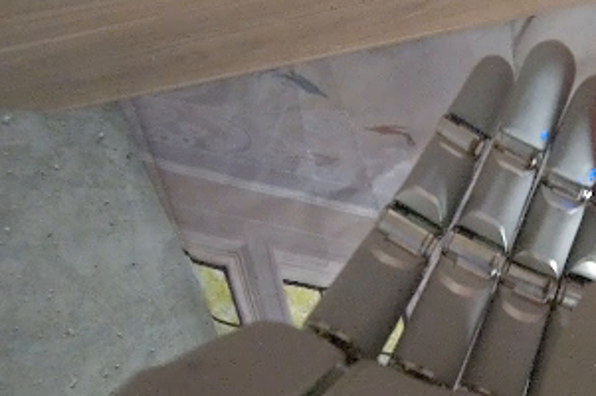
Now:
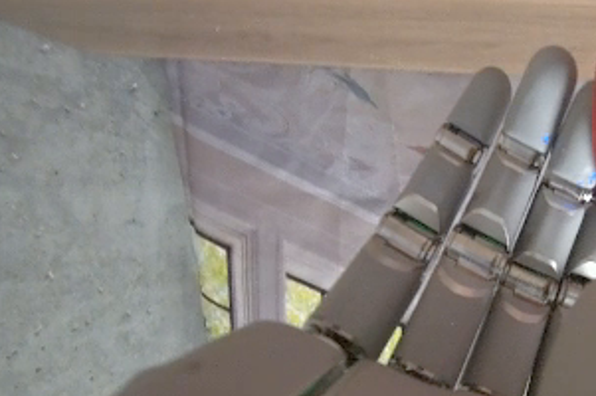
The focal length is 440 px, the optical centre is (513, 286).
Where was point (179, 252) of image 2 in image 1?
[183, 284]
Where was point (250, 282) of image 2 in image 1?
[252, 295]
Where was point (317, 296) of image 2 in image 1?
[316, 294]
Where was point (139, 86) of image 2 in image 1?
[105, 133]
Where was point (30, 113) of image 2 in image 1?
[10, 185]
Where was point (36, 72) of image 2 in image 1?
[4, 144]
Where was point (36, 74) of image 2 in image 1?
[5, 146]
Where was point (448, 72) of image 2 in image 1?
[383, 45]
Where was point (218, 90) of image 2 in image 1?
[177, 118]
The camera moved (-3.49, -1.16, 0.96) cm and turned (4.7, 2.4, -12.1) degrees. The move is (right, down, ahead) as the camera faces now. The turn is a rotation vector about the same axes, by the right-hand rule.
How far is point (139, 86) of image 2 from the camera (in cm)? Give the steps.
Same point in image 1: (105, 133)
Lens distortion: small, but non-square pixels can throw off triangulation
Depth ~ 55.9 cm
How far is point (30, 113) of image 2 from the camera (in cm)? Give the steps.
Same point in image 1: (10, 185)
Lens distortion: small, but non-square pixels can throw off triangulation
Depth ~ 47.6 cm
